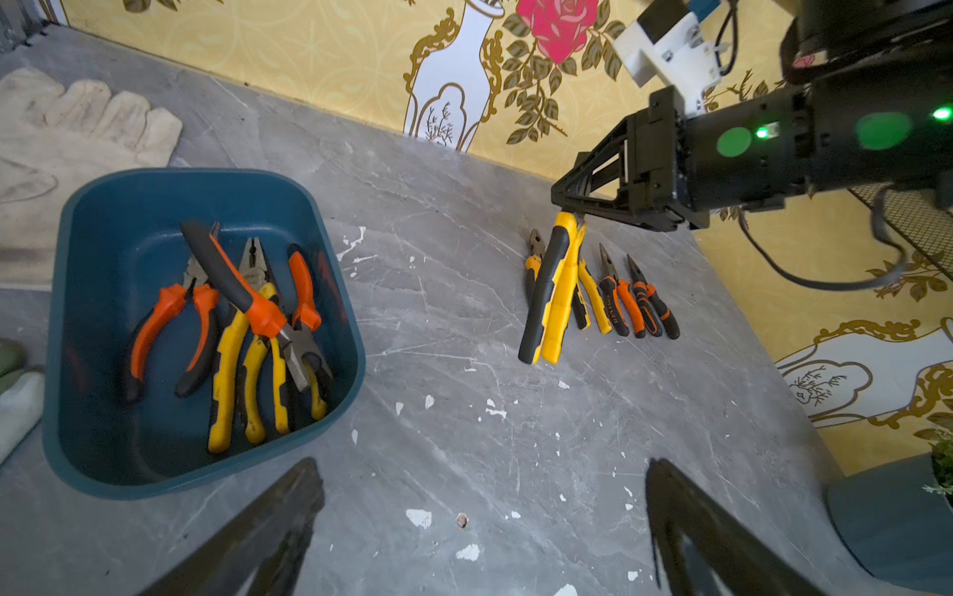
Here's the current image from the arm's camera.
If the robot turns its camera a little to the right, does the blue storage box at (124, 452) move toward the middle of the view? no
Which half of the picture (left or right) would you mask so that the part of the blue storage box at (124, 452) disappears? left
